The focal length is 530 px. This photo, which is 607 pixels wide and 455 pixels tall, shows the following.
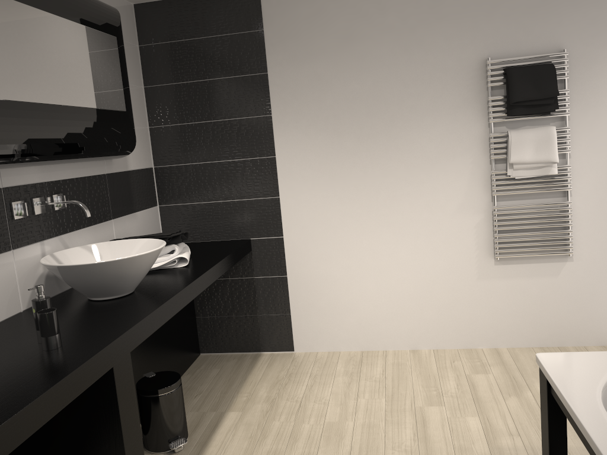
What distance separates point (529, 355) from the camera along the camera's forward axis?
3384 mm

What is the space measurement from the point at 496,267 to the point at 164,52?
267 cm

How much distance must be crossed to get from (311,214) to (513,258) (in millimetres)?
1361

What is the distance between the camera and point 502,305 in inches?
137

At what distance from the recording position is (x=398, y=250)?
3.55m

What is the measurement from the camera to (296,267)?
3.68m

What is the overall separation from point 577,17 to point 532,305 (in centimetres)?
183

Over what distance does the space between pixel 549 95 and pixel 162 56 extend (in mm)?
2514

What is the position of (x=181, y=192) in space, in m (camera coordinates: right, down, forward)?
(-0.87, -0.13, 3.73)

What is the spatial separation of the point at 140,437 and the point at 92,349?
1.49ft

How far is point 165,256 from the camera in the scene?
9.77 feet

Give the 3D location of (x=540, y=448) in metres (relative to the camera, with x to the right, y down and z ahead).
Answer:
(1.08, 1.09, 2.40)

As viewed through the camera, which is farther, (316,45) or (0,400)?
(316,45)

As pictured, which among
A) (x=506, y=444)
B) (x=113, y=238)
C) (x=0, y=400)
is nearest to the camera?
(x=0, y=400)

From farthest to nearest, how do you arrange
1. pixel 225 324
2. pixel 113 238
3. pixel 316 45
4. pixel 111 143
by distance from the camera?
pixel 225 324 > pixel 316 45 > pixel 113 238 > pixel 111 143

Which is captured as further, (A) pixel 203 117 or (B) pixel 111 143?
(A) pixel 203 117

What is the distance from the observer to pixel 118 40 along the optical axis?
2.86 m

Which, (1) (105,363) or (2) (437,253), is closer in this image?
(1) (105,363)

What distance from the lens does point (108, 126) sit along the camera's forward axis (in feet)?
8.87

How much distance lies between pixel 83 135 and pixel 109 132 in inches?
8.9

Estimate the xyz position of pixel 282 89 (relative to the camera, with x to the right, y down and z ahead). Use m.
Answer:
(-0.14, -0.81, 3.52)

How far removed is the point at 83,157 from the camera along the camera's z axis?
8.81 feet

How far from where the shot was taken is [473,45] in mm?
3293
